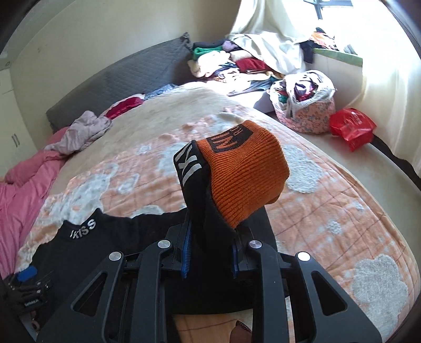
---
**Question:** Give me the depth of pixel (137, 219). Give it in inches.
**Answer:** 9.7 inches

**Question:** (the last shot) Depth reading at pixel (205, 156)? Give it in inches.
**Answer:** 4.1 inches

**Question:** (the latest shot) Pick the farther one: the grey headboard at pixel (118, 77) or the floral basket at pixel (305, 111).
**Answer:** The grey headboard

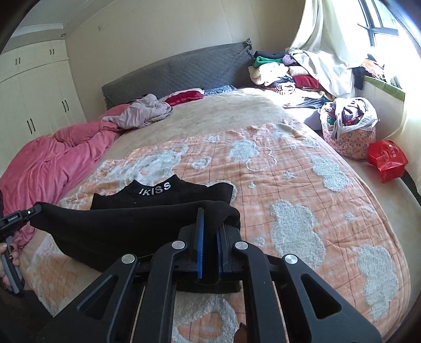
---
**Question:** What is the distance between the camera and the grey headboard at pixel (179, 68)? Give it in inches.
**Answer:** 66.8 inches

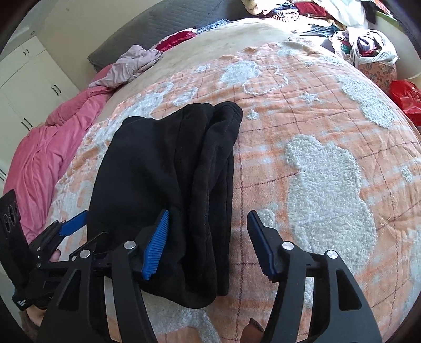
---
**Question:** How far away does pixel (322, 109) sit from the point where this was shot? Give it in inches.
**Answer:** 7.3 inches

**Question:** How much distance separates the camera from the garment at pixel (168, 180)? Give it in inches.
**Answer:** 5.7 inches

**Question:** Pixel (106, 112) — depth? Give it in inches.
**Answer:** 28.8 inches

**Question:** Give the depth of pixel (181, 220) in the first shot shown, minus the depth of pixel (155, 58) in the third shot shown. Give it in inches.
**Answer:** -26.5 inches

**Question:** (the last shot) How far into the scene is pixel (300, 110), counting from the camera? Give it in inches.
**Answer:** 8.0 inches

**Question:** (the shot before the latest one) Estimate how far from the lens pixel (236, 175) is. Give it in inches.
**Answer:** 15.6 inches

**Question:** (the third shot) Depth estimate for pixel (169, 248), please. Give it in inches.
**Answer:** 4.2 inches

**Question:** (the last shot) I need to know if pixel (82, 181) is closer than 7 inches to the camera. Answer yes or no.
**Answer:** No

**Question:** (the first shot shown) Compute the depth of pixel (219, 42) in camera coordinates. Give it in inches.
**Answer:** 48.7 inches

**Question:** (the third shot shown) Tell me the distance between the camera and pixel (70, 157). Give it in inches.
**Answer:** 22.9 inches

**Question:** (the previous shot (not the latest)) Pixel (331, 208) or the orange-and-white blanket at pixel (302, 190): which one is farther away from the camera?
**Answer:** The orange-and-white blanket at pixel (302, 190)

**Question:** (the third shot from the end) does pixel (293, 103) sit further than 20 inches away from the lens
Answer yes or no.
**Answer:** Yes

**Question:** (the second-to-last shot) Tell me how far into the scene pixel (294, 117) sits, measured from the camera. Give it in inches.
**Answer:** 25.4 inches

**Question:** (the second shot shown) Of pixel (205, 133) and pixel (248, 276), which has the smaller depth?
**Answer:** Pixel (248, 276)

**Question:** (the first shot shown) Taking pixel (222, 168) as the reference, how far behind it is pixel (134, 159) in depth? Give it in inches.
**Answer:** 14.5 inches

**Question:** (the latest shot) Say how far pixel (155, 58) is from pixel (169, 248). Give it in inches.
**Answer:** 47.7 inches

